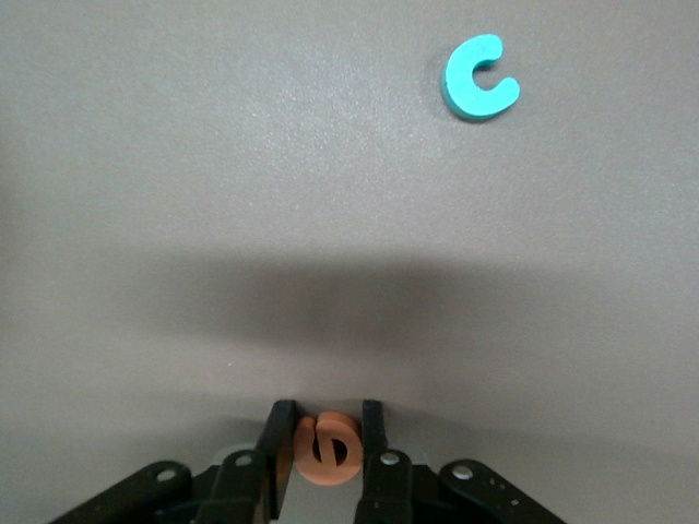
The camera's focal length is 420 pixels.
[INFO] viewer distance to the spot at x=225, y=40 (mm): 141
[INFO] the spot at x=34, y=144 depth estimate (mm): 145
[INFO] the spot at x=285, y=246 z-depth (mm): 148
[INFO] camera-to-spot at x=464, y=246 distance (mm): 148
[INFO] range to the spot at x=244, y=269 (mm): 150
